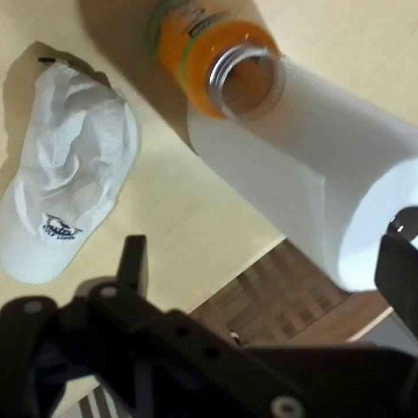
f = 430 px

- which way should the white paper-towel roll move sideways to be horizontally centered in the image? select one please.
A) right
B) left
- B) left
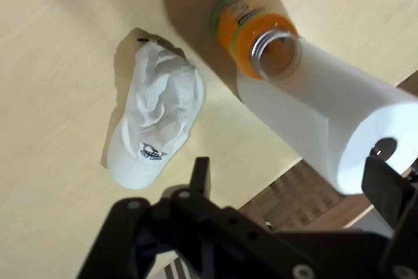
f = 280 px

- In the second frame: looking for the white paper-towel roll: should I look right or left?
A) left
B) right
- B) right
